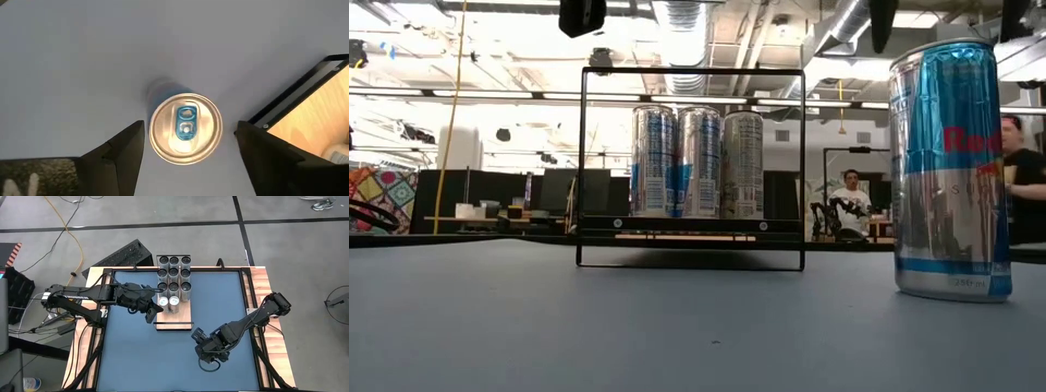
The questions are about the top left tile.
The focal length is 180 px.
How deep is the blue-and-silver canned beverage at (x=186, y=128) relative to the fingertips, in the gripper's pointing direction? About 0.9 centimeters, forward only.
